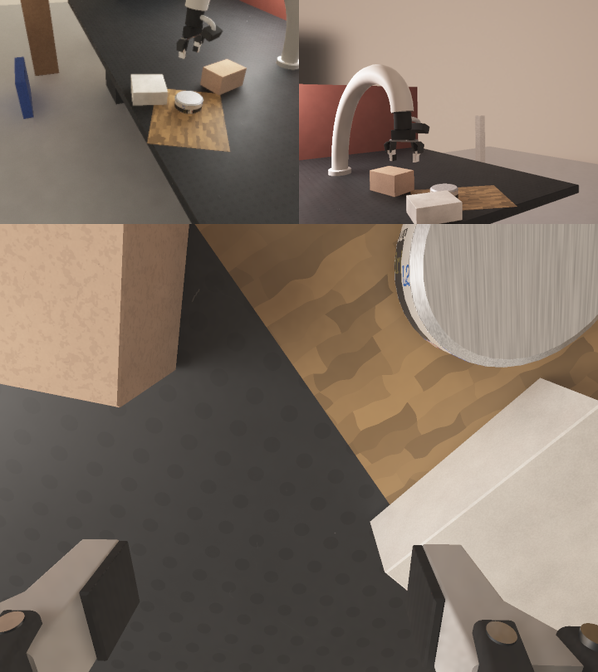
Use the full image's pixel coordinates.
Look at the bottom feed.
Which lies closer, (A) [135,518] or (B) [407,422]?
(B) [407,422]

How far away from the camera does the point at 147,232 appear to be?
5.16 inches

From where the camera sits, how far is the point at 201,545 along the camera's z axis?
9.45 inches

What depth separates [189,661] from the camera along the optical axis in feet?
0.911

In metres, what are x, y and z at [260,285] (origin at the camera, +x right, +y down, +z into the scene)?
(-0.018, -0.075, 0.184)

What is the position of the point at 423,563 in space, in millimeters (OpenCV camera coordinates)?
(27, 25, 85)

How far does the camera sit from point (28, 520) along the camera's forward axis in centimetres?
23.4

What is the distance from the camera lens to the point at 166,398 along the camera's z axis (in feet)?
0.673

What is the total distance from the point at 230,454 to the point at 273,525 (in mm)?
51

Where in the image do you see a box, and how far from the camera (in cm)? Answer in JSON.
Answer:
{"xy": [514, 506], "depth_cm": 17.6}

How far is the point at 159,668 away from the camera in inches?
11.03

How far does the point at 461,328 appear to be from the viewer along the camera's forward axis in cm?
15.7

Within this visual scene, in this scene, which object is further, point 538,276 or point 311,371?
point 311,371

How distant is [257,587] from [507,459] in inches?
6.46

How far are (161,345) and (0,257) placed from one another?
0.197 ft

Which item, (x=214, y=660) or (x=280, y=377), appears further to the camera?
(x=214, y=660)

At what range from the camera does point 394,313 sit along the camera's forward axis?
0.618 feet

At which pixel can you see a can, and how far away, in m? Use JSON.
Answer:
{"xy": [499, 288], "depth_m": 0.151}

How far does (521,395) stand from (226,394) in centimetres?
15.0
